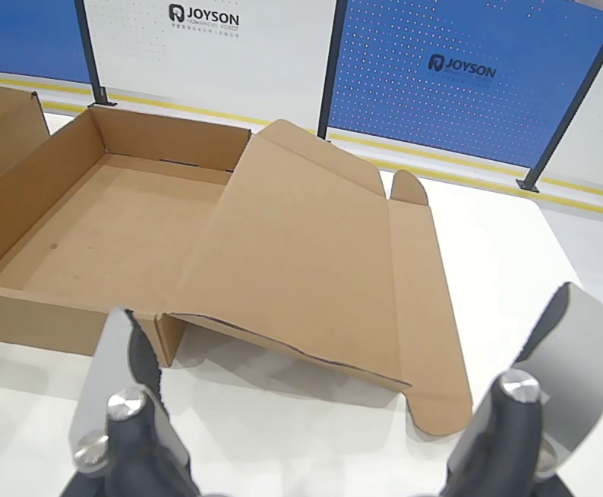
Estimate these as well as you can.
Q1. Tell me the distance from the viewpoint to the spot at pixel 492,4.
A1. Roughly 75.2 in.

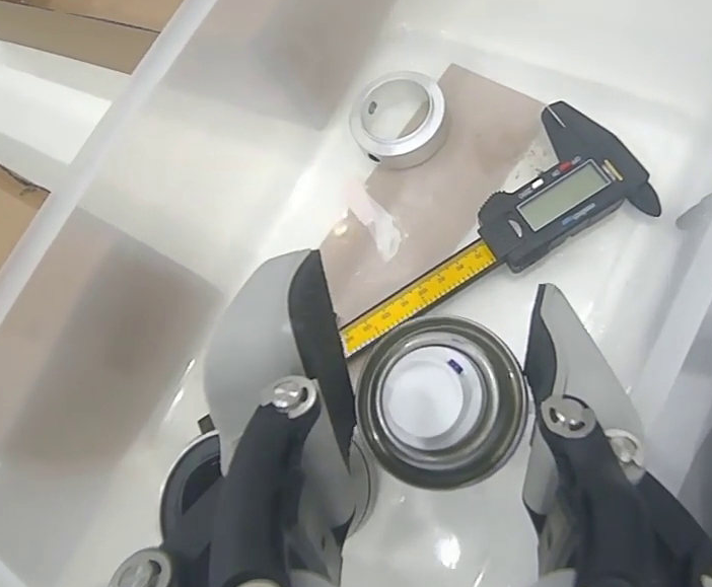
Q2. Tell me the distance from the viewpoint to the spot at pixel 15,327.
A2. Roughly 7.1 in.

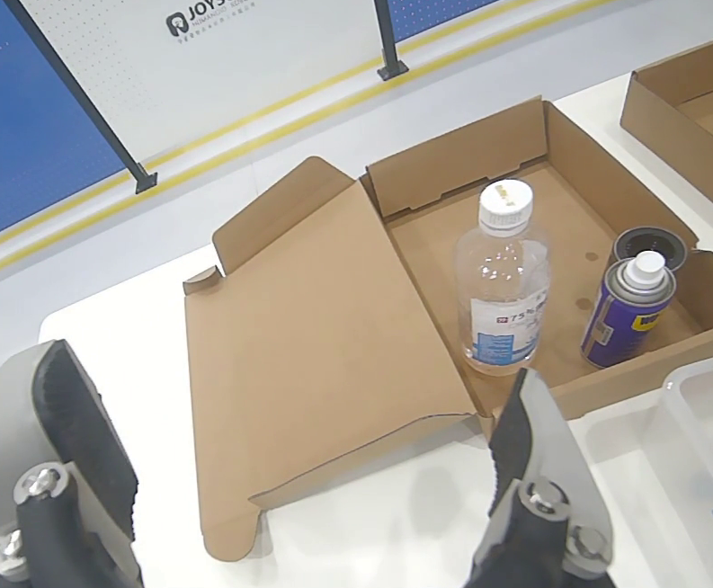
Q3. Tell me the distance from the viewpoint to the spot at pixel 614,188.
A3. Roughly 17.9 in.

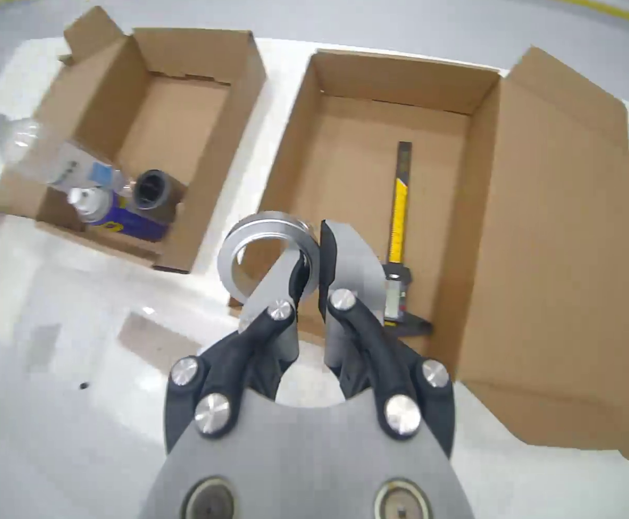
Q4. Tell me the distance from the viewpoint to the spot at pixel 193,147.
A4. Roughly 14.0 in.

